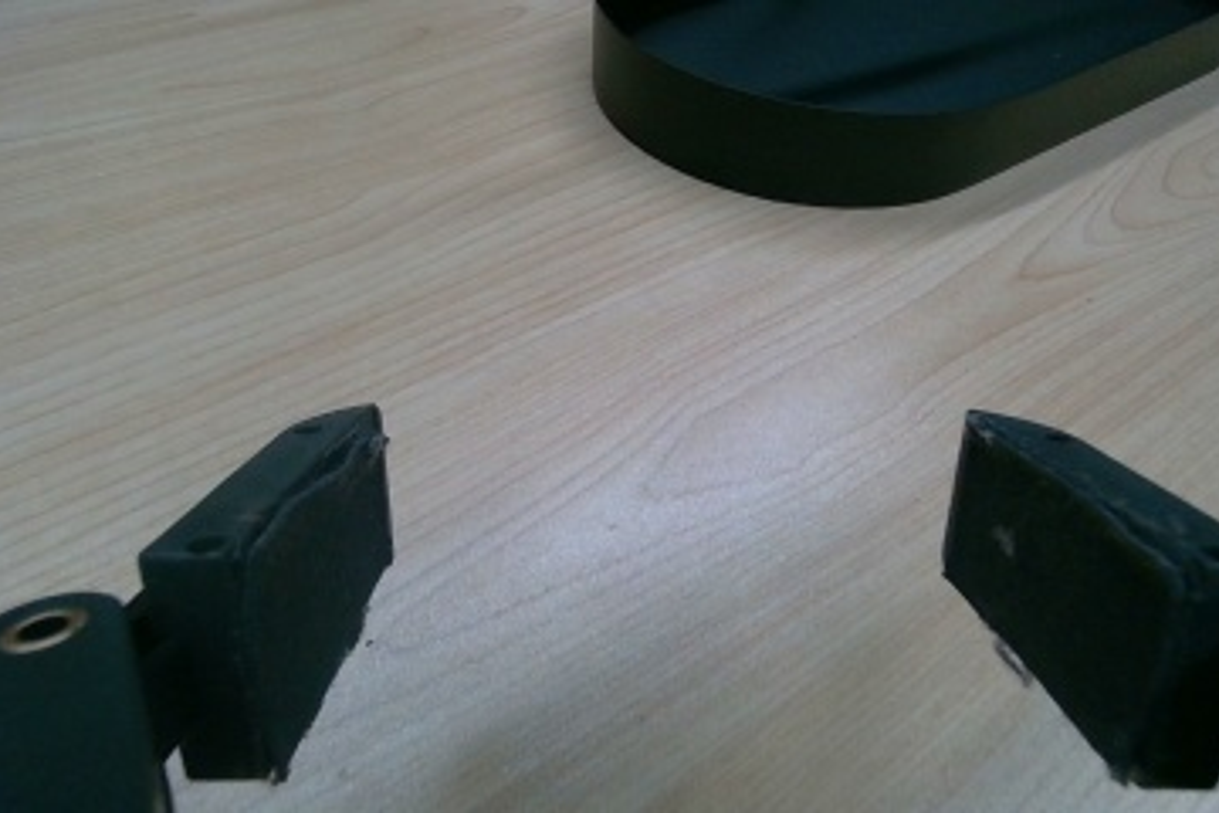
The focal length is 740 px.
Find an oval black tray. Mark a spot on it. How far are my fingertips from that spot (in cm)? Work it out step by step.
Where the fingertips would meet: at (662, 455), depth ≈ 11.4 cm
Oval black tray: at (899, 143), depth ≈ 20.5 cm
Ahead = object depth - fingertip depth = 20.5 - 11.4 = 9.1 cm
Right of the fingertips ≈ 7.4 cm
Down from the fingertips ≈ -8.1 cm
Straight-line distance = sqrt(ahead^2 + right^2 + down^2) = sqrt(9.1^2 + 7.4^2 + (-8.1)^2) = 14.3 cm
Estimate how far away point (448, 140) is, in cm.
23.9
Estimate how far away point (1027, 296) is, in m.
0.197
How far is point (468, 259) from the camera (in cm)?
20.1
